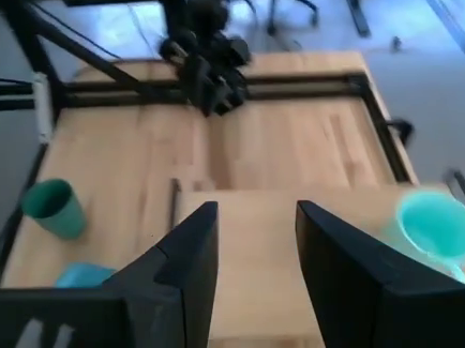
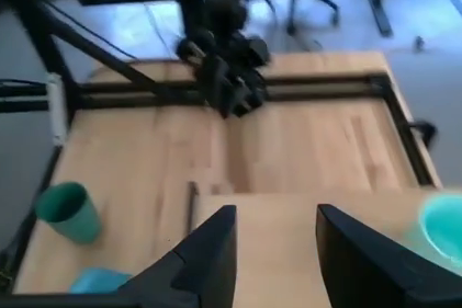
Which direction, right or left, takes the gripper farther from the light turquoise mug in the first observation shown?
left
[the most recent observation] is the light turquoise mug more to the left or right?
right
